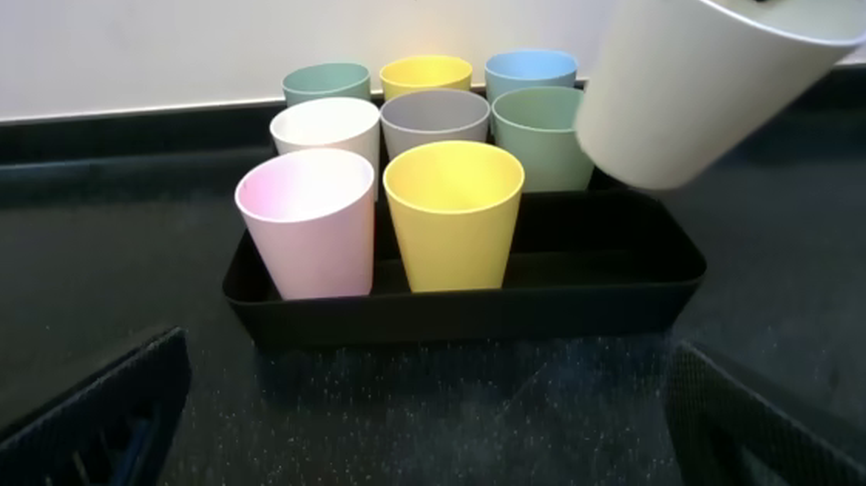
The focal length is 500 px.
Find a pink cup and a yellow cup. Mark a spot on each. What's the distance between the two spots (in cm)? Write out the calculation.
Pink cup: at (306, 192), depth: about 30.5 cm
Yellow cup: at (453, 179), depth: about 29.8 cm
Difference in the image plane: about 8.9 cm
Depth difference = 30.5 - 29.8 = 0.7 cm
Distance = sqrt(difference in the image plane^2 + depth difference^2) = sqrt(8.9^2 + 0.7^2) = 8.9 cm
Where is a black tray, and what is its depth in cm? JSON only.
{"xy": [607, 264], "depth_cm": 32.9}
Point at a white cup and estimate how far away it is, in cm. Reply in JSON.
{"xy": [713, 54], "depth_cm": 16.5}
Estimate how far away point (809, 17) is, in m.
0.181
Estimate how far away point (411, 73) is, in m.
0.431
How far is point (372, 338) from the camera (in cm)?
28.3
